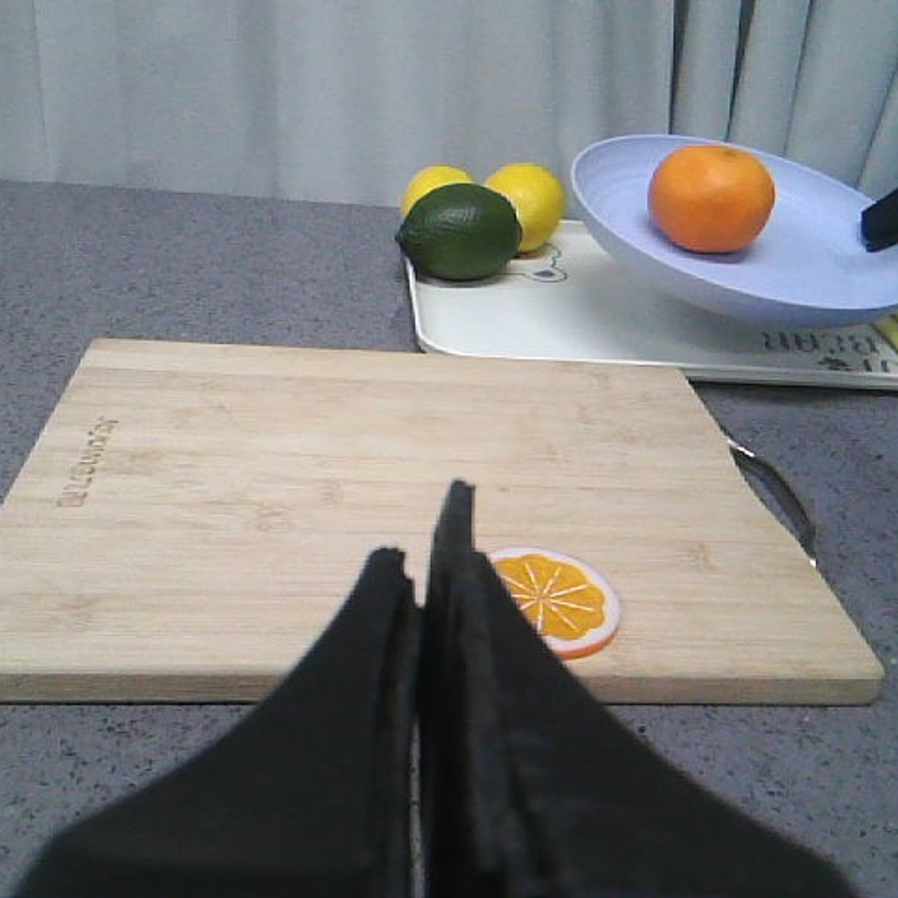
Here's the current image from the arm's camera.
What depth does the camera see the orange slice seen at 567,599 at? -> 34.1 centimeters.
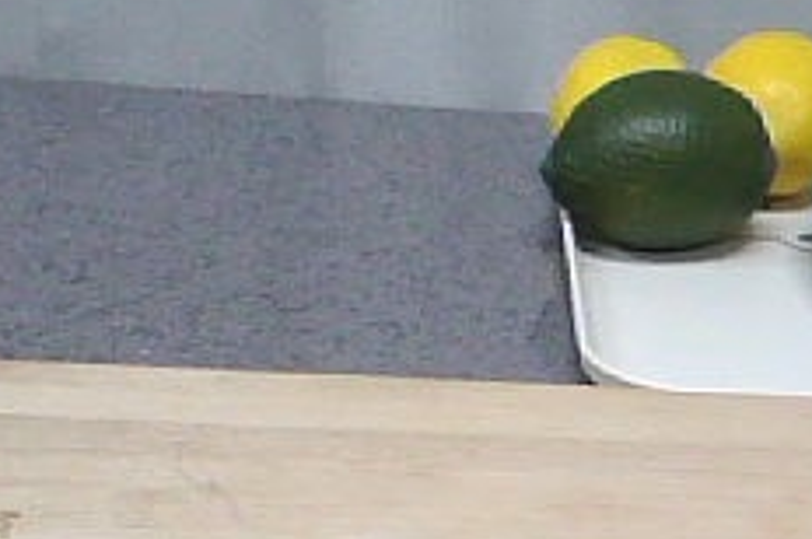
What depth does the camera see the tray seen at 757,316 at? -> 61.9 centimeters.
